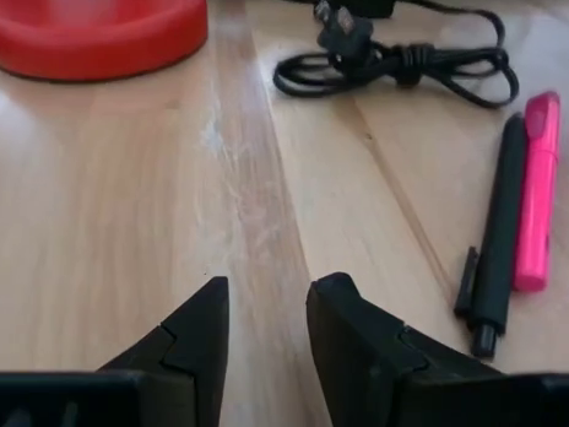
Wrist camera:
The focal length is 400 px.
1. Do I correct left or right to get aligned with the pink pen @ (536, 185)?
Right.
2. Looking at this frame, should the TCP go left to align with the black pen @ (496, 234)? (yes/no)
No.
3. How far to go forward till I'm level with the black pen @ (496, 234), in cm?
About 2.9 centimeters, forward only.
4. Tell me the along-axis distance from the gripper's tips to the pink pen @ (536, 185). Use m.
0.051 meters from the fingertips.
